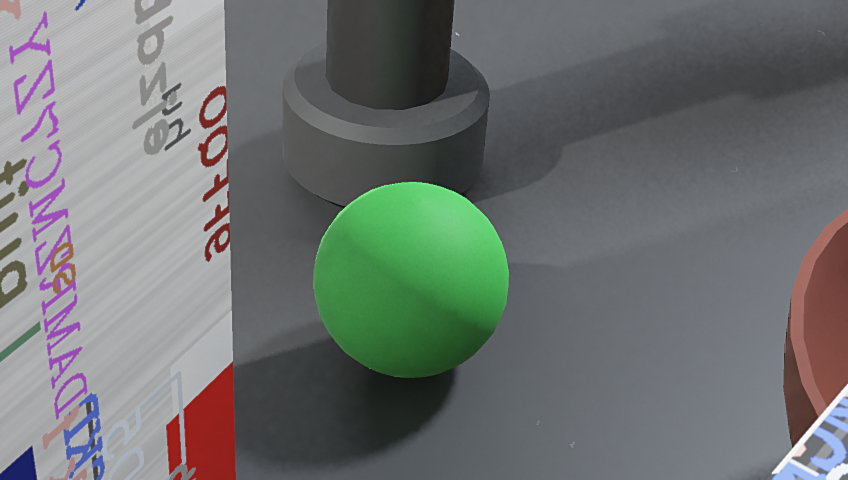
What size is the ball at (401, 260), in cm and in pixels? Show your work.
Real span ≈ 5.5 cm
Edges: (367, 192), (454, 366)
Apparent span = √((454 − 367)² + (366 − 192)²) = 195 px
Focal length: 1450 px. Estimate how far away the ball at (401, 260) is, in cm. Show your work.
Distance = focal length × real span / apparent span = 1450 × 5.5 / 195 = 40.9 cm
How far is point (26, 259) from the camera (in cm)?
27.3
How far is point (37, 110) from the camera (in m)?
0.261
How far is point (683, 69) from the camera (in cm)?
58.6
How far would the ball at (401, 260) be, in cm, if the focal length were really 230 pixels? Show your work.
Distance = focal length × real span / apparent span = 230 × 5.5 / 195 = 6.5 cm
